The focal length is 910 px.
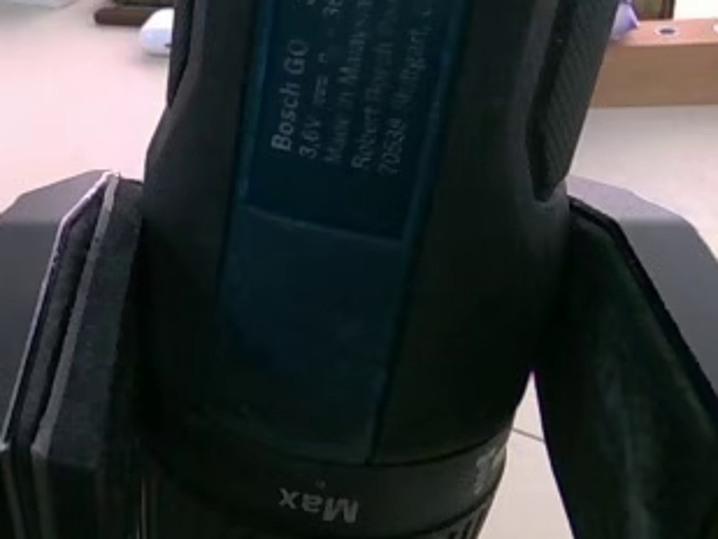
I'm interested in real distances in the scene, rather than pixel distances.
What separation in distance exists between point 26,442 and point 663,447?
0.144ft

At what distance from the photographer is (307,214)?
2.75 inches

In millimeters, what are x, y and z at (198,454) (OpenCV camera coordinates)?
(-15, 17, 83)

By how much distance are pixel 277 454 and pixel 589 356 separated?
2.7 cm

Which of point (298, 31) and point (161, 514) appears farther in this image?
point (161, 514)

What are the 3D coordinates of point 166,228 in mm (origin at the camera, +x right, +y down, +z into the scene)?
(-16, -3, 76)

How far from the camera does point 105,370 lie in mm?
63

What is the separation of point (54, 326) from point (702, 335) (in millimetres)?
46

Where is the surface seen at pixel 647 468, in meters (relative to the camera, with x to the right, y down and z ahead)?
(0.020, 0.014, 0.072)

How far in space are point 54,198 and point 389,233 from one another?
1.20 inches

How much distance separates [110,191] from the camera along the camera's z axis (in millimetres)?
82

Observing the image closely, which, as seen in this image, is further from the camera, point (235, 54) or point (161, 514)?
point (161, 514)

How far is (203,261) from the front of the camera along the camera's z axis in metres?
0.07

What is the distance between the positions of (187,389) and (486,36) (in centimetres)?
3.9

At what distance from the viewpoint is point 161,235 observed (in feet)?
0.25

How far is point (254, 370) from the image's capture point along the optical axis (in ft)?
0.25

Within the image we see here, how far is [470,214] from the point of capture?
7.0cm

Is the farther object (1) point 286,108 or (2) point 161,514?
(2) point 161,514

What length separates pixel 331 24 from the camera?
0.209 feet

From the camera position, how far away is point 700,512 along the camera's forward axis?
0.07 meters

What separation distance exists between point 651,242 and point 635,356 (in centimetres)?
1.1
